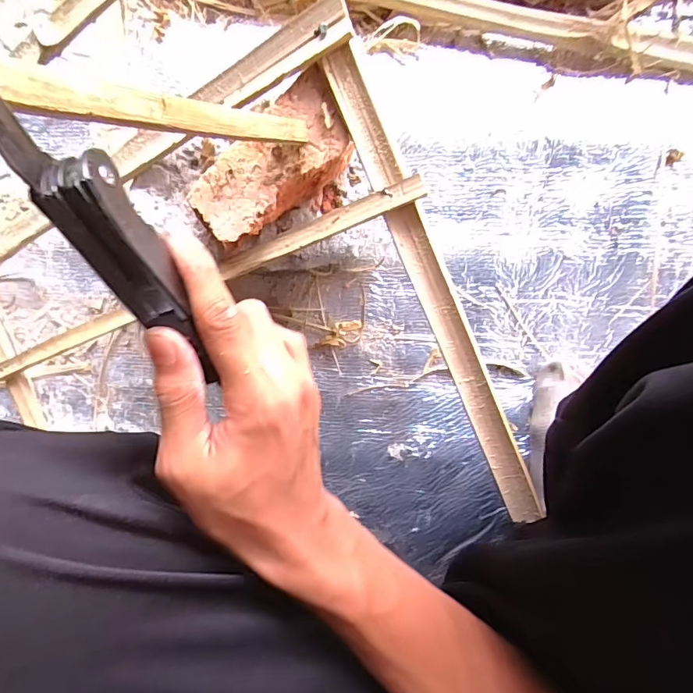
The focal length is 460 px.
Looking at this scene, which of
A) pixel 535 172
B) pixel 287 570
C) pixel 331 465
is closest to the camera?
pixel 287 570

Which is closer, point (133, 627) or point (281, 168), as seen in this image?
point (133, 627)

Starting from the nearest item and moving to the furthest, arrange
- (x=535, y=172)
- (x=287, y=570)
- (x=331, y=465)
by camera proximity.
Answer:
(x=287, y=570) → (x=535, y=172) → (x=331, y=465)

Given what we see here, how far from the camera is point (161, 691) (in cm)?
21.4

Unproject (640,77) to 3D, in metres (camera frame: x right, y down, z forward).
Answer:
(0.270, -0.247, 0.427)

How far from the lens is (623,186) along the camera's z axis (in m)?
0.432

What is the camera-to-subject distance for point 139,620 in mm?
212

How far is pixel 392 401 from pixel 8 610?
362 mm

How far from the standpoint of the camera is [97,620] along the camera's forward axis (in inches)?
7.99

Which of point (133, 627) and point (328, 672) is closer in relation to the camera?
point (133, 627)

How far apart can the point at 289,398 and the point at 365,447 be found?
0.958 ft

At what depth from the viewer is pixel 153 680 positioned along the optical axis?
212mm

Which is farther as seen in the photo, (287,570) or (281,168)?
(281,168)

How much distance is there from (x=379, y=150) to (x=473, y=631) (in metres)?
0.306

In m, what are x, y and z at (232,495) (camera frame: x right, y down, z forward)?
(-0.054, 0.071, 0.221)

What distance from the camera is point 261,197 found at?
1.131ft

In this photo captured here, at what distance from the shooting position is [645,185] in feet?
1.410

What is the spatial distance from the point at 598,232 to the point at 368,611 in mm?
393

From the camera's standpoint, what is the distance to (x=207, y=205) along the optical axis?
0.351m

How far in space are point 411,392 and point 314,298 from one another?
0.144 meters

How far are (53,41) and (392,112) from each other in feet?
0.967

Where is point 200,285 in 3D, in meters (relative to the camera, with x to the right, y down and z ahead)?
(-0.064, -0.027, 0.204)

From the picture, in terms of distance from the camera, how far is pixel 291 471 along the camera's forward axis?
234 millimetres
